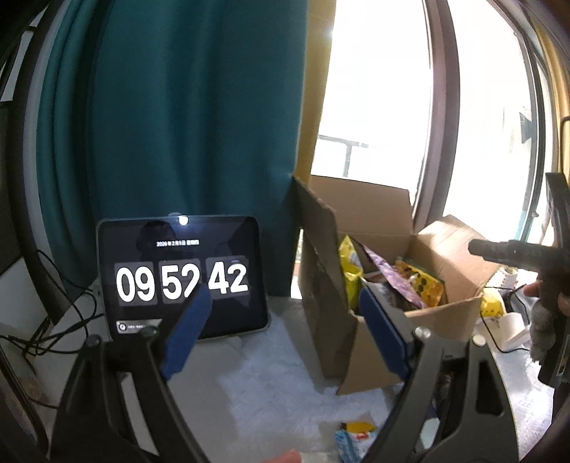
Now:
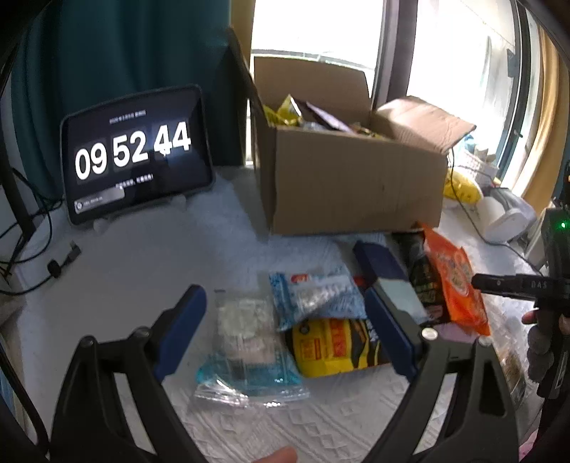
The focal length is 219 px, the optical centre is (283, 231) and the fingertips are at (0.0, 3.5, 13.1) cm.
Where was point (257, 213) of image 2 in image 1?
[312, 360]
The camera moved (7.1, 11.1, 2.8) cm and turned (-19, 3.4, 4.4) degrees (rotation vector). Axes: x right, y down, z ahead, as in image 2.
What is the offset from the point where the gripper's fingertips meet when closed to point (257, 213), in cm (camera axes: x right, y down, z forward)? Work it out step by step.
Match in image 1: (312, 360)
Lens distortion: too large to triangulate
Depth ≈ 30.5 cm
Right of the camera = (x − centre x) × depth / focal length = (257 − 283) × 30.5 / 219 = -3.6 cm
Down from the camera = (y − centre y) × depth / focal length = (213 − 231) × 30.5 / 219 = -2.5 cm
Offset = (right, down, depth) − fingertips = (-3.6, -2.5, 30.5) − (0.0, 3.5, 13.1) = (-3.6, -6.0, 17.4) cm
Between the fingers? no
